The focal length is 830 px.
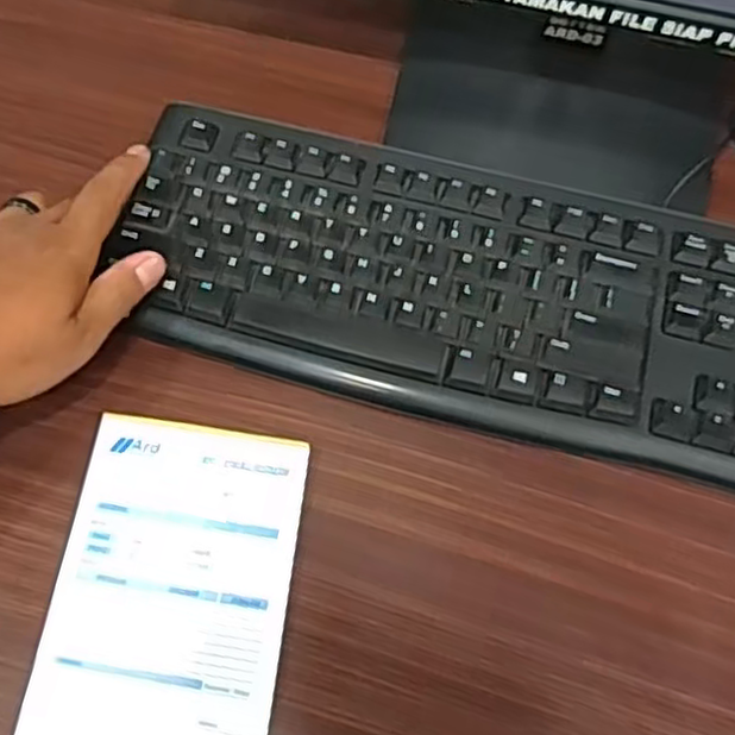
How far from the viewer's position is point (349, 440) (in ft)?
1.382

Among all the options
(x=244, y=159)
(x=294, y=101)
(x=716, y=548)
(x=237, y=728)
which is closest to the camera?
(x=237, y=728)

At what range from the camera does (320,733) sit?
35.7cm

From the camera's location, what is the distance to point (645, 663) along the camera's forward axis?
0.386 m

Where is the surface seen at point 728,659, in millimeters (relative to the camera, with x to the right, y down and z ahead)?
(158, 130, 393)

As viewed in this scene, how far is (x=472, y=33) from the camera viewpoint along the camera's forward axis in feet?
1.754

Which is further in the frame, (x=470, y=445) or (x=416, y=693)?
(x=470, y=445)

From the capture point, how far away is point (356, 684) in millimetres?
368

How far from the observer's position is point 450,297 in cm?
44.2

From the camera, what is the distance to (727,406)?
0.430 m

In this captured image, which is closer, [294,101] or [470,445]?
[470,445]

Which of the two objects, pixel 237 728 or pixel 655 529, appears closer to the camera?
pixel 237 728

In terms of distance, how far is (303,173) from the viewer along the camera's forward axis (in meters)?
0.470

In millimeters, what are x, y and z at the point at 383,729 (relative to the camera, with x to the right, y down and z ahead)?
(5, 157, 362)

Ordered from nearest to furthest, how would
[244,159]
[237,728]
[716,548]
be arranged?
1. [237,728]
2. [716,548]
3. [244,159]

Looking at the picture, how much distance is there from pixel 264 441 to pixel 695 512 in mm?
210

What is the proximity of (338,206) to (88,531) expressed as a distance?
0.219 meters

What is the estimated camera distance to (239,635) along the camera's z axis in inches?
14.43

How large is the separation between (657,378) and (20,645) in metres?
0.331

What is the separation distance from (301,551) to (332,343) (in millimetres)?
108

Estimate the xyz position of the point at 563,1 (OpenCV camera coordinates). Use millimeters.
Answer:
(101, -195, 461)

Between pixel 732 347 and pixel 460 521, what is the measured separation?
0.166 metres

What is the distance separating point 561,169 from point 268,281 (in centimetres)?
19.8
